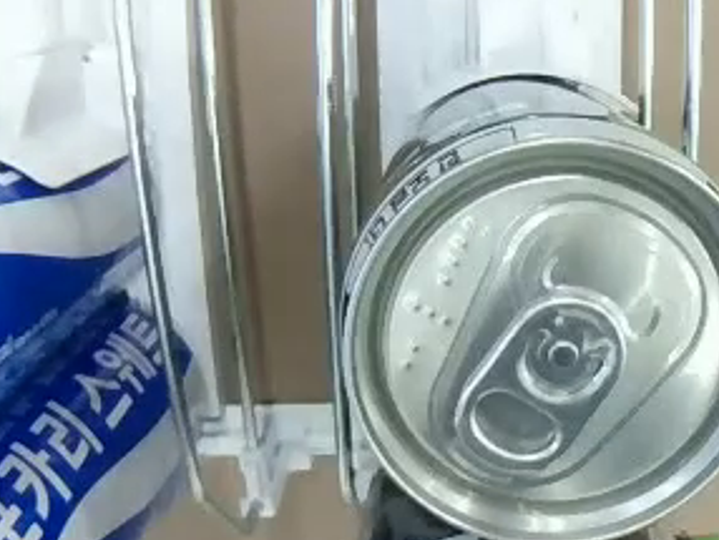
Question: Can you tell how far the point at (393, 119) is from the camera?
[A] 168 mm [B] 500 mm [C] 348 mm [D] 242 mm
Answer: [D] 242 mm

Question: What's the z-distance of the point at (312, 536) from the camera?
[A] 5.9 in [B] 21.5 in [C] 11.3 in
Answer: [C] 11.3 in

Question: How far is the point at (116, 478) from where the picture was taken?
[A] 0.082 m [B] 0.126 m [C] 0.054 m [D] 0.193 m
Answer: [D] 0.193 m

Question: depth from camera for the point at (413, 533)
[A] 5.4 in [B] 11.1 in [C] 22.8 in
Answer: [A] 5.4 in

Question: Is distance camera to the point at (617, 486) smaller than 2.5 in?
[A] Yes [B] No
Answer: [B] No

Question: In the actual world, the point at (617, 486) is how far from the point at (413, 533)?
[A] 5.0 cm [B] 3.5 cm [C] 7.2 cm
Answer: [B] 3.5 cm

